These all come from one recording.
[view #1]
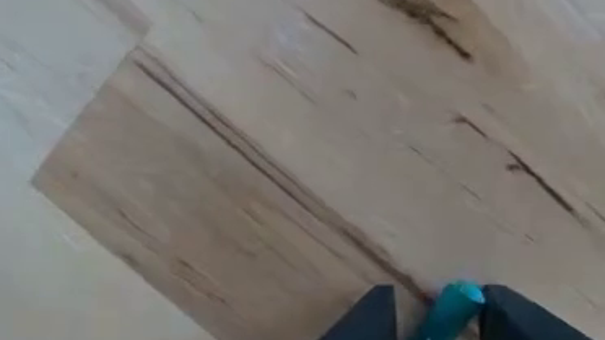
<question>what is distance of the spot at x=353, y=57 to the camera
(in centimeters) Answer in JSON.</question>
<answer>{"value_cm": 9.8}</answer>
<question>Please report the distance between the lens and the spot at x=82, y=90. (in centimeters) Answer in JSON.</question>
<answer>{"value_cm": 11.0}</answer>
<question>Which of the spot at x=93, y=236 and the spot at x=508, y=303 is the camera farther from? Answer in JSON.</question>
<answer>{"value": "spot at x=93, y=236"}</answer>
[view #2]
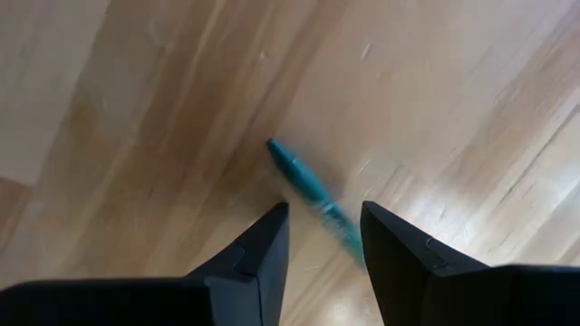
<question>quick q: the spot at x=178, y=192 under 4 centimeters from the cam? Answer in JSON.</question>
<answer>{"value": false}</answer>
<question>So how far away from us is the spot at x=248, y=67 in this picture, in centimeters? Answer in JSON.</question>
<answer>{"value_cm": 8.8}</answer>
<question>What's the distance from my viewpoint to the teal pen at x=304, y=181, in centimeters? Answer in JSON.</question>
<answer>{"value_cm": 10.8}</answer>
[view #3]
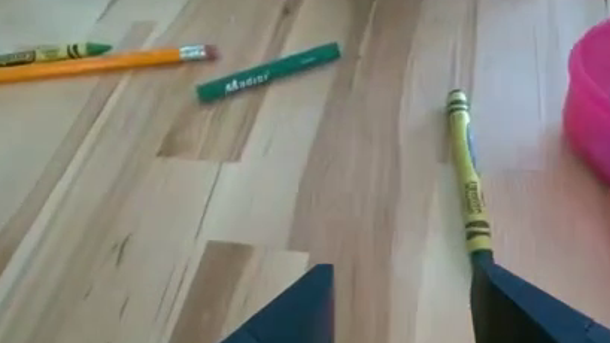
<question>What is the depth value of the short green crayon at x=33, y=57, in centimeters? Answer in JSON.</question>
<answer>{"value_cm": 30.0}</answer>
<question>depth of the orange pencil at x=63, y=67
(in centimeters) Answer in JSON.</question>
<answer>{"value_cm": 29.1}</answer>
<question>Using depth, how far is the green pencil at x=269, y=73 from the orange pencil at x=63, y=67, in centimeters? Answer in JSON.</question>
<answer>{"value_cm": 12.5}</answer>
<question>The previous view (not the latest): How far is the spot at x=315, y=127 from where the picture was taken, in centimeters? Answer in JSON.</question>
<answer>{"value_cm": 10.3}</answer>
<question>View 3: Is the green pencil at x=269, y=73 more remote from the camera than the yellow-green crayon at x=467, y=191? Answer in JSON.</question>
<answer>{"value": true}</answer>
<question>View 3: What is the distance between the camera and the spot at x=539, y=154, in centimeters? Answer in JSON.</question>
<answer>{"value_cm": 19.2}</answer>
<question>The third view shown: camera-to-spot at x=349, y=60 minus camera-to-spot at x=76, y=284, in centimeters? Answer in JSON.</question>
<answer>{"value_cm": 4.5}</answer>
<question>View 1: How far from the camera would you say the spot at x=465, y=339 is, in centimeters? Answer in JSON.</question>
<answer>{"value_cm": 10.5}</answer>
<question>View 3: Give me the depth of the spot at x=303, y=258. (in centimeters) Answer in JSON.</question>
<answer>{"value_cm": 18.7}</answer>
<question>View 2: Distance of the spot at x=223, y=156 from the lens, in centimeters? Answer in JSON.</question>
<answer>{"value_cm": 9.7}</answer>
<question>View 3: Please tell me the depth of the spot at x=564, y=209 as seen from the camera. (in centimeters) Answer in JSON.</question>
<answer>{"value_cm": 17.5}</answer>
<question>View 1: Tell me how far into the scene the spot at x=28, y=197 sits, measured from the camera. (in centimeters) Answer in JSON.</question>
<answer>{"value_cm": 11.7}</answer>
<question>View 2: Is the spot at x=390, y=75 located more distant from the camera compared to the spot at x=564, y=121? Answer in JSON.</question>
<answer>{"value": false}</answer>
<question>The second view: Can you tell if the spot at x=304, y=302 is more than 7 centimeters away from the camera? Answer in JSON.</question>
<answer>{"value": true}</answer>
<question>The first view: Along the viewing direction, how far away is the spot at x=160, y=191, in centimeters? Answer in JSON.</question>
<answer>{"value_cm": 11.1}</answer>
